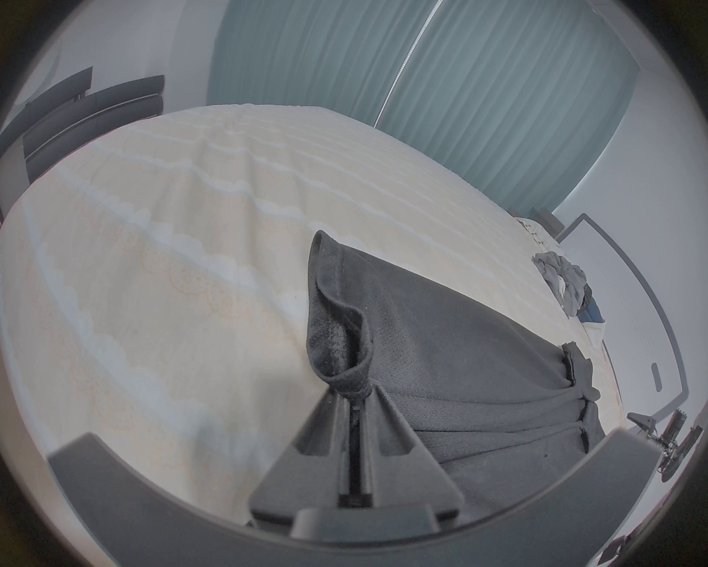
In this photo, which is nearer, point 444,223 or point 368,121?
point 444,223

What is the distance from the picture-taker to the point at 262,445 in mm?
57

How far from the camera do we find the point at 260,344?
0.269 feet

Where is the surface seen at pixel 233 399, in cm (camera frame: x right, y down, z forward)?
(-4.9, 4.7, 6.4)

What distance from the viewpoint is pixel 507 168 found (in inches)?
42.77

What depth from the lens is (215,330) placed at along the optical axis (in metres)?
0.077

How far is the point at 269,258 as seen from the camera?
112mm

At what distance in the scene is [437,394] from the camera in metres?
0.096

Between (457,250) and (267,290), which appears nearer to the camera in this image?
(267,290)

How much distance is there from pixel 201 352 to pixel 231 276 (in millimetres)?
44

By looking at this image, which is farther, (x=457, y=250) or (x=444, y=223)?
(x=444, y=223)

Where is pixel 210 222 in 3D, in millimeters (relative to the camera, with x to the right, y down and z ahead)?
(-98, -43, 110)

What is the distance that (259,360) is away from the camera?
0.078 meters

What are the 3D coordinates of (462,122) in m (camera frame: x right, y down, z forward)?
(0.768, -1.134, 0.967)

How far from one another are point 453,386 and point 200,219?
20.1 cm

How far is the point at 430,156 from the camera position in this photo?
3.971 feet

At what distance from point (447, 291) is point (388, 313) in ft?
0.253

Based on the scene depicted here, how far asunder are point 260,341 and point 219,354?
0.78 inches

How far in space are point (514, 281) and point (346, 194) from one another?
1.049 feet

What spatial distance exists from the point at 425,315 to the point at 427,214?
20.1 cm

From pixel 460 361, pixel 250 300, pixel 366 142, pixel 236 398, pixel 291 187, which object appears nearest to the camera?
pixel 236 398

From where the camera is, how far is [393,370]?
0.317ft

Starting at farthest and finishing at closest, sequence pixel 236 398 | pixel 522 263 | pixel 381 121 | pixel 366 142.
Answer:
1. pixel 381 121
2. pixel 366 142
3. pixel 522 263
4. pixel 236 398
